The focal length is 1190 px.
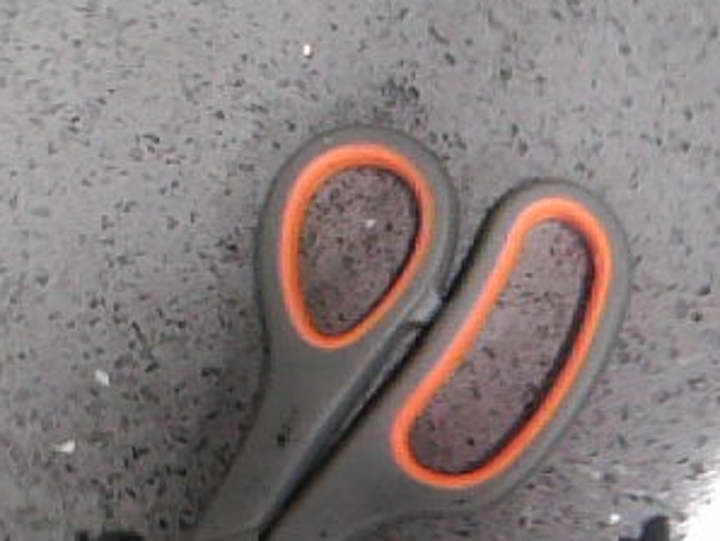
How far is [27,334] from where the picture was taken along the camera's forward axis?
0.834ft

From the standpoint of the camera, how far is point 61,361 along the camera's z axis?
0.253 meters

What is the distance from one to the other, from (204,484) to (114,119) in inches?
3.21

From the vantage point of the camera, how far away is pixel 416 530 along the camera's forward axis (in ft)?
0.791

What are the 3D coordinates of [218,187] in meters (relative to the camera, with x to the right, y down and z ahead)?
(-0.030, -0.018, 0.257)

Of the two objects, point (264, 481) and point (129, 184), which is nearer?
point (264, 481)

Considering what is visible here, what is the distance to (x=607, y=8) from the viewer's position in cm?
25.8

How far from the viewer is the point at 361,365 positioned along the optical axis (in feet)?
0.777

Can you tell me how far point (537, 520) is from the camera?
0.785ft

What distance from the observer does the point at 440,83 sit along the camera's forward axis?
25.8 centimetres

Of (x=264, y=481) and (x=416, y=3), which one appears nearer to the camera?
(x=264, y=481)

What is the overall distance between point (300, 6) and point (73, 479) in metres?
0.113

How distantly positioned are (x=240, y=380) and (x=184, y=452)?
0.062ft

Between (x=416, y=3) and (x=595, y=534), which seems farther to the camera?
(x=416, y=3)

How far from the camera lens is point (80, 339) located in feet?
0.831

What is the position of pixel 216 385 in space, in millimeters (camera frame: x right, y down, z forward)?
(-30, 24, 250)

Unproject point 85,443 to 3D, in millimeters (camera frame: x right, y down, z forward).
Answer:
(-57, 36, 249)

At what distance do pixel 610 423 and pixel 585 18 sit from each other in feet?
0.287

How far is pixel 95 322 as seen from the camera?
254mm

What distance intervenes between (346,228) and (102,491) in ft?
0.245

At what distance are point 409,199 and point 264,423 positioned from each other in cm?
5.7
